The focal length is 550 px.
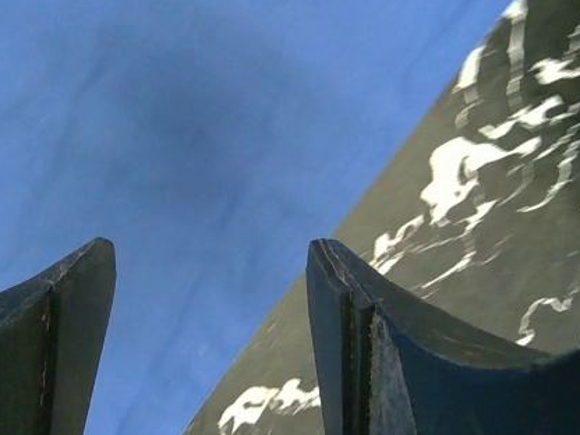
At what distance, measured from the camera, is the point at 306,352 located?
10.68 inches

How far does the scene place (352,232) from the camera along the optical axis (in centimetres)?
25.5

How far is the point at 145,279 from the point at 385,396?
173mm

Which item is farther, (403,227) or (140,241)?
(403,227)

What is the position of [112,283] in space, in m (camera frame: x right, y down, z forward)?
(-0.047, 0.018, 0.144)

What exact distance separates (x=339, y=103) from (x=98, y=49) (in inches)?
3.95

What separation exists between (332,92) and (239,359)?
0.432 ft

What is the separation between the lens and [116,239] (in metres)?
0.229

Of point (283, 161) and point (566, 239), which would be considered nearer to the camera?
point (283, 161)

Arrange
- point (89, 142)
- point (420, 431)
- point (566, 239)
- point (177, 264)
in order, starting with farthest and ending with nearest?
1. point (566, 239)
2. point (177, 264)
3. point (89, 142)
4. point (420, 431)

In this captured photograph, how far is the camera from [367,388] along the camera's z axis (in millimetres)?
91

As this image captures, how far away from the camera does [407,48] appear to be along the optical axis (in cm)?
23.0

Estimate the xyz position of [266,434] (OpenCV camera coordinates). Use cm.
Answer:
(-1.2, 10.9, 28.2)

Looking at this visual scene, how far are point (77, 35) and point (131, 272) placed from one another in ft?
0.330

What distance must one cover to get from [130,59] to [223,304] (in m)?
0.113

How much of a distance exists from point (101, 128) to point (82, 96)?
14 millimetres

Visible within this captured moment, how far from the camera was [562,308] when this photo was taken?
0.959 feet

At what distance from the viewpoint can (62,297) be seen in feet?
0.318

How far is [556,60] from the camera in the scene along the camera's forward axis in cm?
24.9

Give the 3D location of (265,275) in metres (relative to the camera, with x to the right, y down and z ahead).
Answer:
(-0.011, 0.026, 0.247)

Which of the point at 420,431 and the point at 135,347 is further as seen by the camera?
the point at 135,347

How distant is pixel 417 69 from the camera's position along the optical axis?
0.764 feet

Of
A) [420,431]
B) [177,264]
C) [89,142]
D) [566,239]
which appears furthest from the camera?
[566,239]
